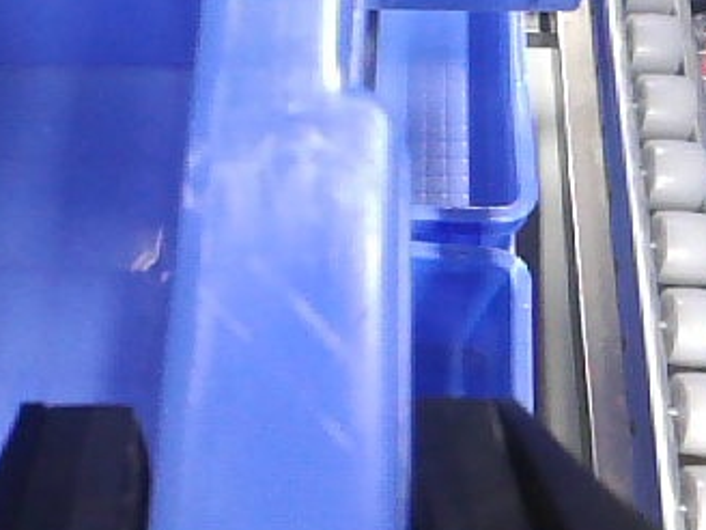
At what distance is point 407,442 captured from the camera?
3.77 inches

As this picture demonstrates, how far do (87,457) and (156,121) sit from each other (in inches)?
8.53

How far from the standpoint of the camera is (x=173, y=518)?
8.7cm

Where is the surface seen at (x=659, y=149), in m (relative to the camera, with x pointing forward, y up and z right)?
(0.489, 0.053, 0.138)

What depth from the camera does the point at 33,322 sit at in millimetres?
270

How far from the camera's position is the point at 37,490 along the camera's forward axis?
0.10 metres

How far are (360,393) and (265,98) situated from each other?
3.2cm

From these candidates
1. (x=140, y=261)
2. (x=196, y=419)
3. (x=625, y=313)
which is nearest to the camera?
(x=196, y=419)

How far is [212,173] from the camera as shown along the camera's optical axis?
101mm

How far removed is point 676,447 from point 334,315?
361 millimetres

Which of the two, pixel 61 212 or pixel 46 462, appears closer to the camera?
pixel 46 462

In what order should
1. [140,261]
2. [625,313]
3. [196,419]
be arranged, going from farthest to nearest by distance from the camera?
[625,313] → [140,261] → [196,419]

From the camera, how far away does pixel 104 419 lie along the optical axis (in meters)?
0.10

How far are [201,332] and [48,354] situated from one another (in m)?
0.18

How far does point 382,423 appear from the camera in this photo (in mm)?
93

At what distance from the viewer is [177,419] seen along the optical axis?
91mm

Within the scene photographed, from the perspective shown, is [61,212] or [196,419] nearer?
[196,419]

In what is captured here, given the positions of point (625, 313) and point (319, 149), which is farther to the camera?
point (625, 313)

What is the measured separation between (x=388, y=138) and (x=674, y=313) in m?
0.37

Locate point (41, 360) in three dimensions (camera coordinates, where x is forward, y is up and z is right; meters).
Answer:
(0.265, -0.025, -0.079)

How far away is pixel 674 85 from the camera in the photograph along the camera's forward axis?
1.668ft

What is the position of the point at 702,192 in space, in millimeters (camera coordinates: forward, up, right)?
(484, 33, 154)

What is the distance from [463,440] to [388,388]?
0.01 m
